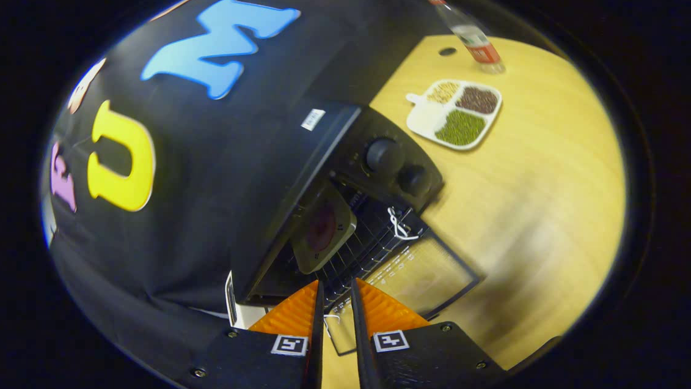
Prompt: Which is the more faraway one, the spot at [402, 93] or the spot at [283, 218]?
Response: the spot at [402, 93]

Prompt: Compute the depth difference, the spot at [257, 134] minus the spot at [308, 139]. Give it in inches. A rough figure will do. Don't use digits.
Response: seven inches

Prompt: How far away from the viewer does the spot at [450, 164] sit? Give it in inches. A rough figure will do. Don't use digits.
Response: eleven inches

